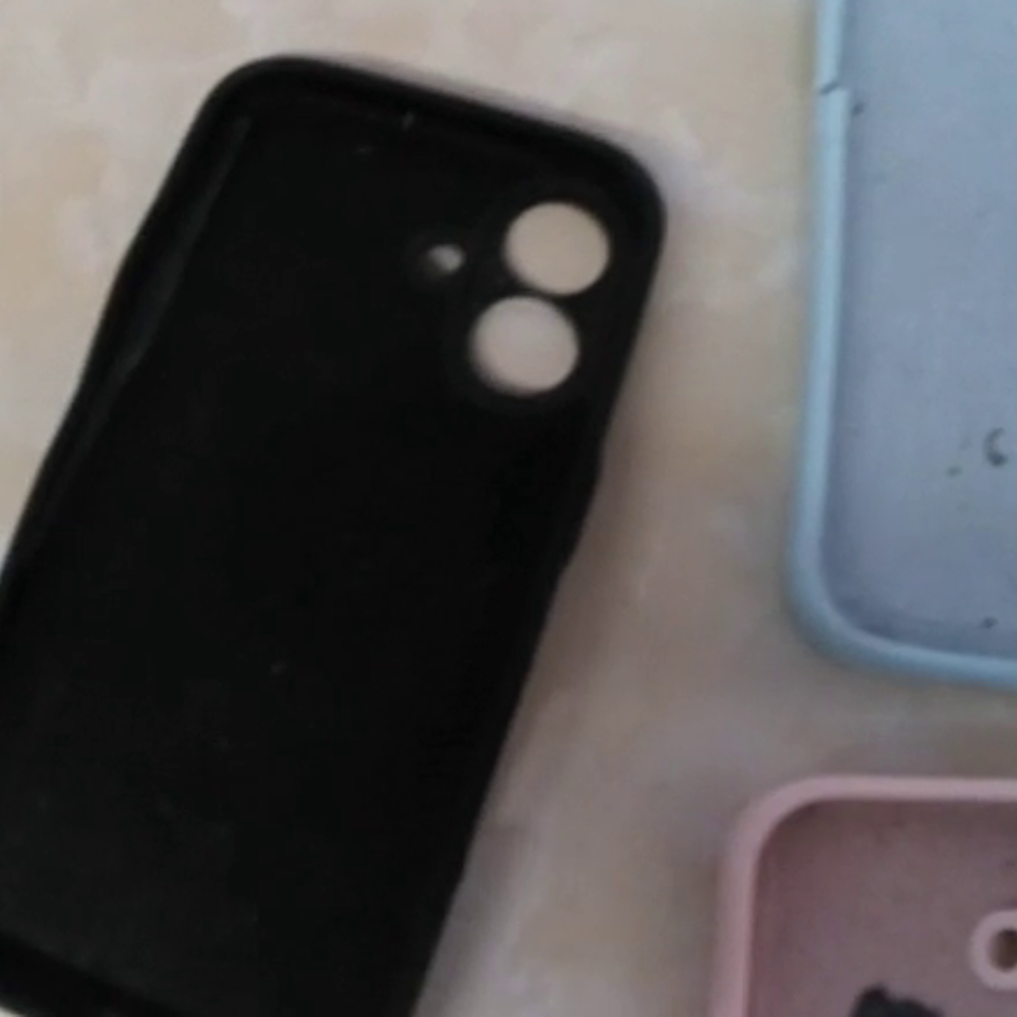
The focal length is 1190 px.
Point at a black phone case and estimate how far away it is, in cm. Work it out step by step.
Location: (233, 708)
Edges: (38, 482), (531, 652)
Apparent size = √((531 − 38)² + (652 − 482)²) = 521 px
Actual size ≈ 7.8 cm
Distance from the camera = focal length × actual size / apparent size = 1190 × 7.8 / 521 = 17.8 cm
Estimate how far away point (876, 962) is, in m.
0.155
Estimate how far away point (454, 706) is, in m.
0.164
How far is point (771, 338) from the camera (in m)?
0.181
